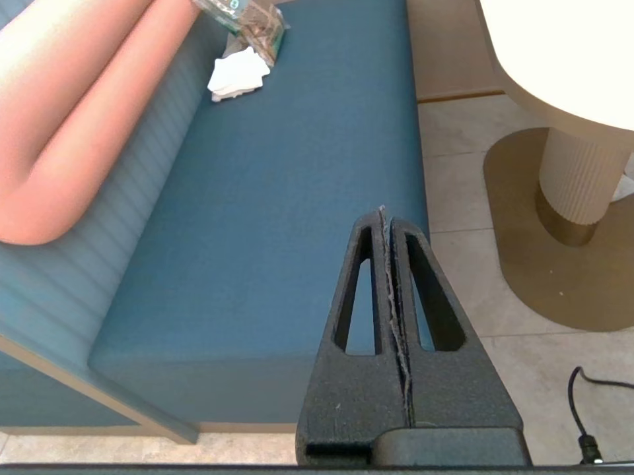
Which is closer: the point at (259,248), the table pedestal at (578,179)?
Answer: The point at (259,248) is nearer.
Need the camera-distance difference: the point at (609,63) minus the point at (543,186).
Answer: That's about -70.3 centimeters.
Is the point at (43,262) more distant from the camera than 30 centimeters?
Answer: yes
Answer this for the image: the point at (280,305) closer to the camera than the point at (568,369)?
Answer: yes
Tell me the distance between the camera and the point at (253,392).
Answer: Looks like 74.2 centimeters.
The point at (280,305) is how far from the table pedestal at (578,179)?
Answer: Close to 72.7 centimeters.
